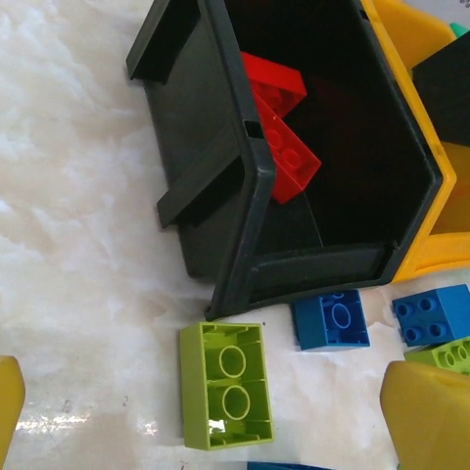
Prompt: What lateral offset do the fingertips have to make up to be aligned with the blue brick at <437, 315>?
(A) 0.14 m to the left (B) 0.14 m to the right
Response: (B)

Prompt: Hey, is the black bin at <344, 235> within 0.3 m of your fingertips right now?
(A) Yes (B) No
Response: (A)

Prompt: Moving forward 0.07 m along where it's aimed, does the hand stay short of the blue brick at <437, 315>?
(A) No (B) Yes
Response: (B)

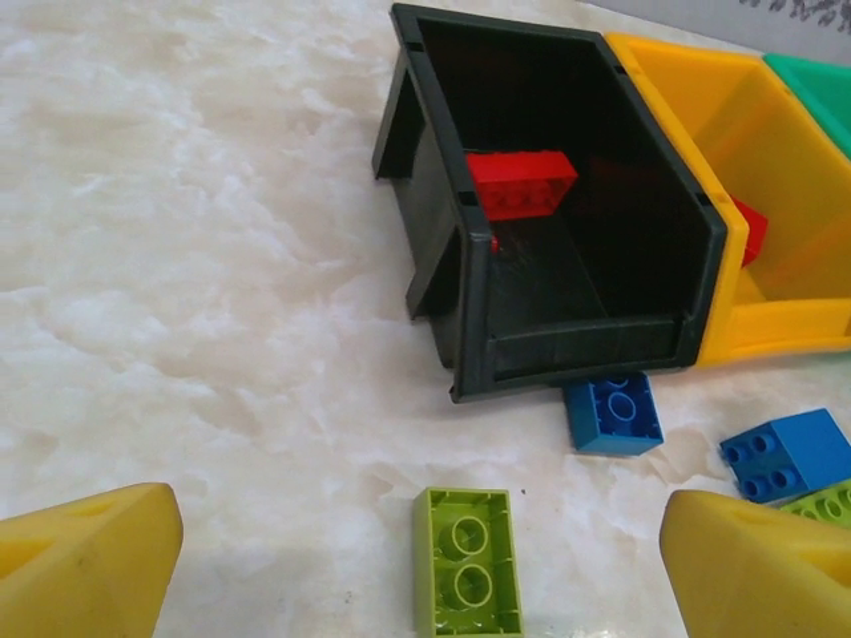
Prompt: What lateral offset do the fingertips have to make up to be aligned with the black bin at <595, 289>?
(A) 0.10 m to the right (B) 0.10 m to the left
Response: (A)

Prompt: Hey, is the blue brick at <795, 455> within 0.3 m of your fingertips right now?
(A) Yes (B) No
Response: (A)

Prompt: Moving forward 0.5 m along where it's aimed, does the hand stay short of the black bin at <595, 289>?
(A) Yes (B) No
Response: (B)

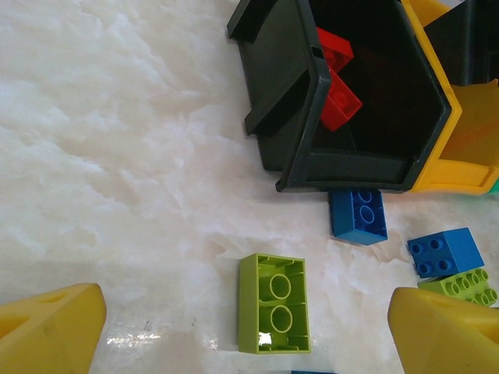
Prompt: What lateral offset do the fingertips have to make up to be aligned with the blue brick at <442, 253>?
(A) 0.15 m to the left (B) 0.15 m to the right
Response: (B)

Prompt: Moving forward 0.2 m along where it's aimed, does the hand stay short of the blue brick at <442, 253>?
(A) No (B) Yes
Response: (A)

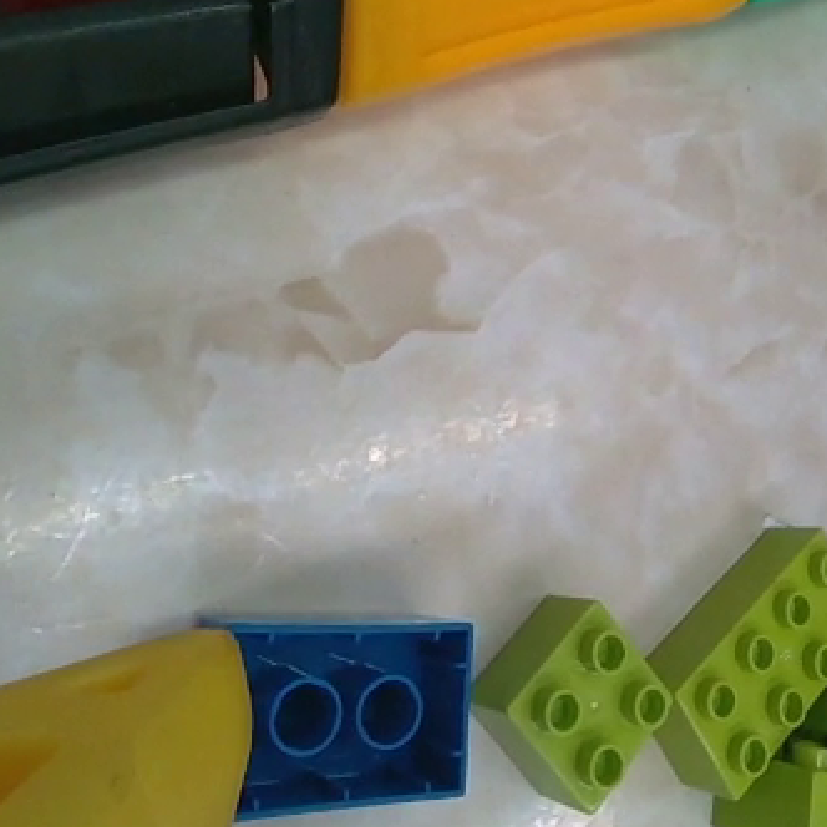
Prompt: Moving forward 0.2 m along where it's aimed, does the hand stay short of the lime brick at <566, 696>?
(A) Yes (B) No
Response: (B)

